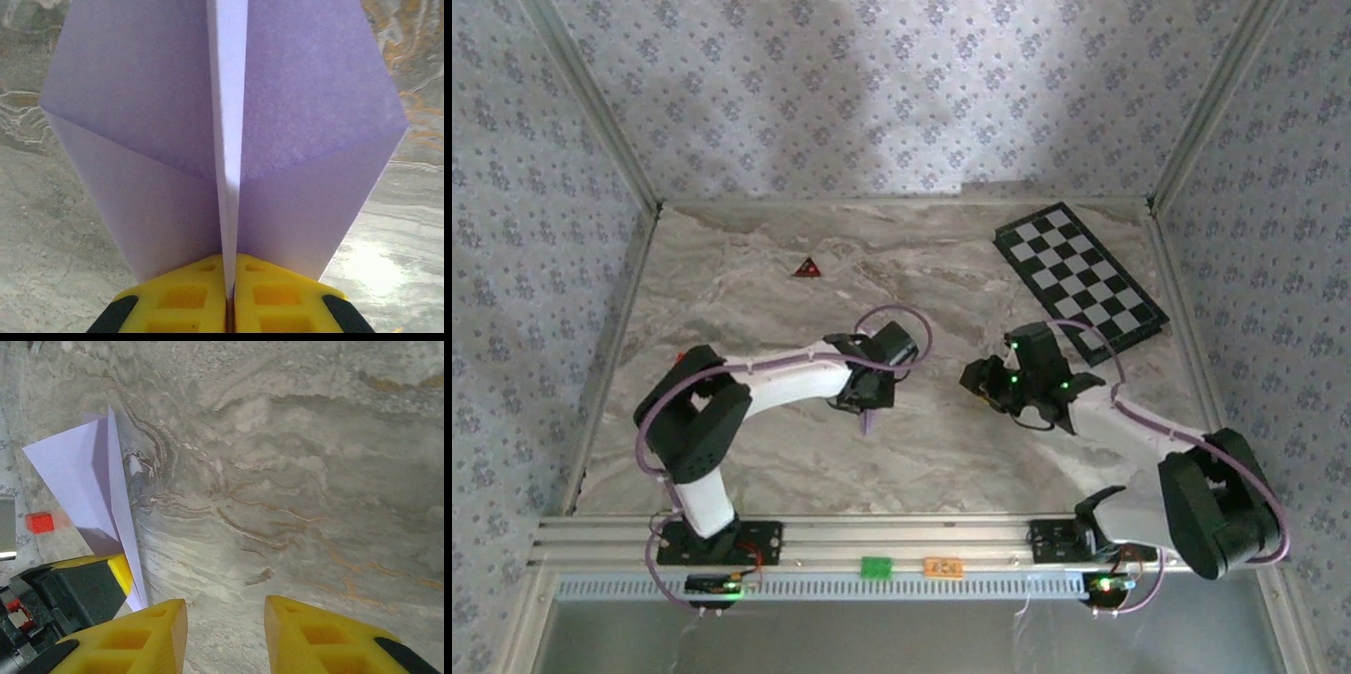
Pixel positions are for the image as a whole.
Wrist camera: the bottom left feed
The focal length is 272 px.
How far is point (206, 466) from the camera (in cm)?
17.5
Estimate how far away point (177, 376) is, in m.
0.178
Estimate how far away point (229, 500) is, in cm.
16.6
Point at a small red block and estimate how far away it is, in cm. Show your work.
Pixel: (40, 522)
Endpoints: (26, 525), (53, 521)
Size in the image = √((53 − 26)² + (525 − 521)²) = 27 px
Physical size ≈ 5.0 cm
Distance from the camera = focal length × physical size ÷ size in the image = 272 × 5.0 ÷ 27 = 50.4 cm
